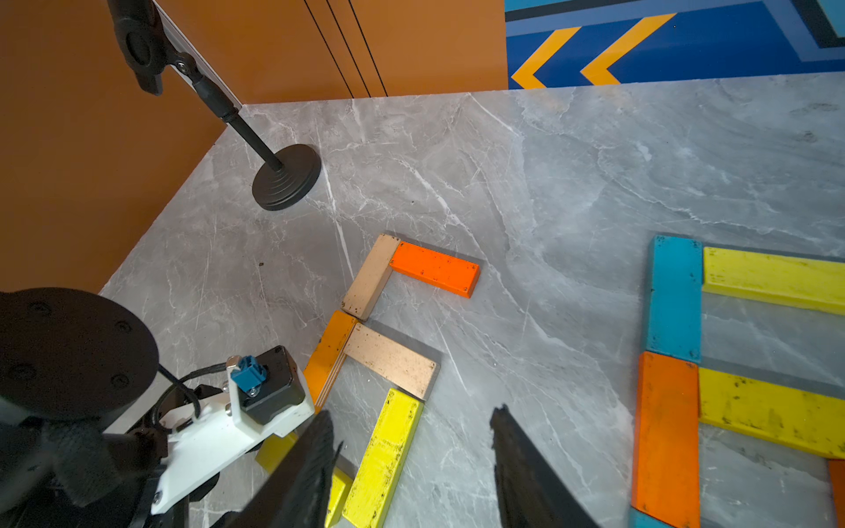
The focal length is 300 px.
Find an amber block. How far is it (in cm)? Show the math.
Position in the image: (327, 357)
Opposite edges: (312, 353), (341, 366)
Span in pixels = √((341 - 312)² + (366 - 353)²) = 32 px
Physical span ≈ 3.1 cm
Depth = focal length × physical span / span in pixels = 300 × 3.1 / 32 = 29.1 cm
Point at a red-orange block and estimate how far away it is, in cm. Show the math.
Position in the image: (434, 269)
Opposite edges: (394, 252), (476, 282)
Span in pixels = √((476 - 394)² + (282 - 252)²) = 87 px
Physical span ≈ 9.1 cm
Depth = focal length × physical span / span in pixels = 300 × 9.1 / 87 = 31.4 cm
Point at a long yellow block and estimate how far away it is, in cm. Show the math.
Position in the image: (388, 457)
Opposite edges: (364, 454), (402, 468)
Span in pixels = √((402 - 364)² + (468 - 454)²) = 40 px
Physical span ≈ 3.2 cm
Depth = focal length × physical span / span in pixels = 300 × 3.2 / 40 = 24.0 cm
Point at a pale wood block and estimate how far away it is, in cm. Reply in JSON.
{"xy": [370, 276], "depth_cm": 31.0}
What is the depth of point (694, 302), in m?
0.21
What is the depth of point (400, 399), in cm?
24.4
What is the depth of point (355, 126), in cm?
46.9
